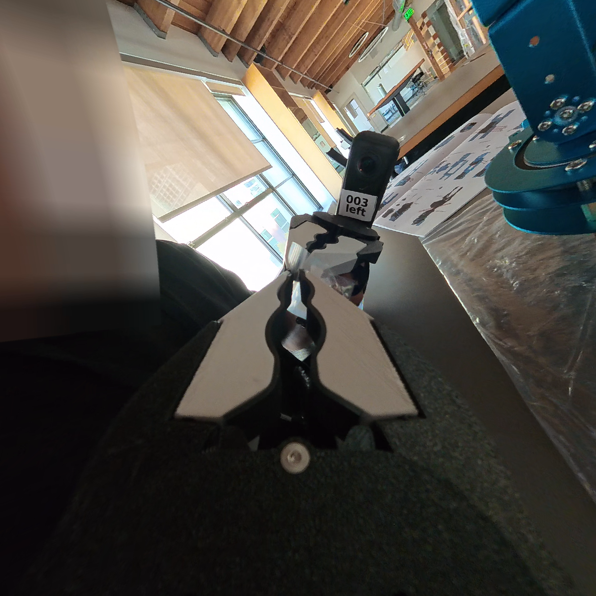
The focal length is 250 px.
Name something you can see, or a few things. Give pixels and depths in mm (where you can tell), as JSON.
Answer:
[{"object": "printed instruction sheet", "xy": [451, 180], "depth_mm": 388}, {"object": "dark table", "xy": [419, 322], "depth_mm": 219}, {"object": "clear plastic sheet", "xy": [516, 290]}, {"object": "blue metal turntable assembly", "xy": [548, 180], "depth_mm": 116}, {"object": "small clear plastic bag", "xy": [298, 301]}]

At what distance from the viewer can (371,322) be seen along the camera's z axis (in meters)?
0.094

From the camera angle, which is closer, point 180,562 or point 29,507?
point 180,562

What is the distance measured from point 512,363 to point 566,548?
0.080 meters

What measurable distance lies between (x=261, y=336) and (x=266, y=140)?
536.8 cm

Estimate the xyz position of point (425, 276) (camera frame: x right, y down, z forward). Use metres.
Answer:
(0.133, -0.023, 0.262)

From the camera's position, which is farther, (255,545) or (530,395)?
(530,395)

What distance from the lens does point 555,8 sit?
97 millimetres

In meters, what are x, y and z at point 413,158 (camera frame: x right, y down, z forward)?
(0.601, -0.728, 1.307)

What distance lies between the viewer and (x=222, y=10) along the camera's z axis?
338.4 centimetres

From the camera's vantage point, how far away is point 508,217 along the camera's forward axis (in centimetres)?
16.1

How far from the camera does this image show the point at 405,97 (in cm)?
440.0

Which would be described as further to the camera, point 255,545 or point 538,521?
point 538,521

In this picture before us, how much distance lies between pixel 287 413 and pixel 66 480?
0.618 ft

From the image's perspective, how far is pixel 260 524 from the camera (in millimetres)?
43

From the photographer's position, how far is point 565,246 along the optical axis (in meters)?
0.173

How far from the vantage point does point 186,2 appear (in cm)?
308.0
